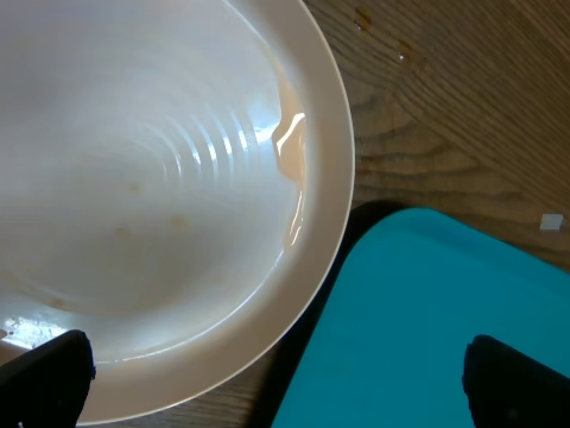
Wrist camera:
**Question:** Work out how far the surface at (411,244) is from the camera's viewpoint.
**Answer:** Roughly 24 centimetres from the viewpoint.

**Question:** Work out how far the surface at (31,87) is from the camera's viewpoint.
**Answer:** Roughly 14 centimetres from the viewpoint.

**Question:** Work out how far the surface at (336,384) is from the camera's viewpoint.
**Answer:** Roughly 23 centimetres from the viewpoint.

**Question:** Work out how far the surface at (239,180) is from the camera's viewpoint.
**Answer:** Roughly 18 centimetres from the viewpoint.

